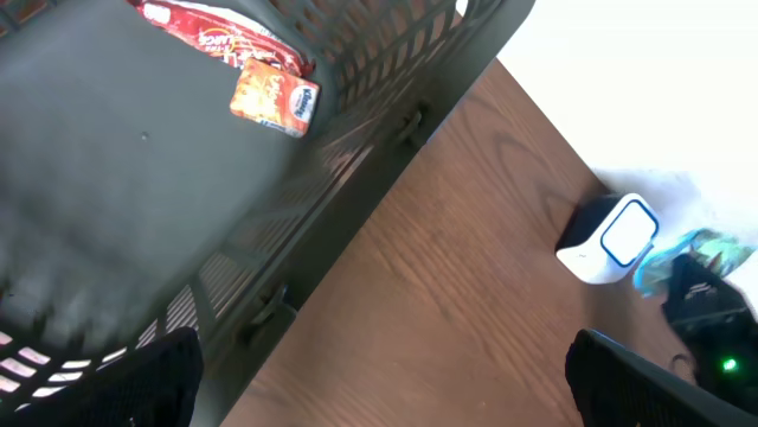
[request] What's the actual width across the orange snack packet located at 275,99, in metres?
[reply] about 0.074 m
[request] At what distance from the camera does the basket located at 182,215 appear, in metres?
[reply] about 0.355 m
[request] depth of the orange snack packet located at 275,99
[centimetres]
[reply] about 36.5 cm
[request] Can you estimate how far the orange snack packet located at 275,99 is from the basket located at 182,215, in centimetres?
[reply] about 13.9 cm
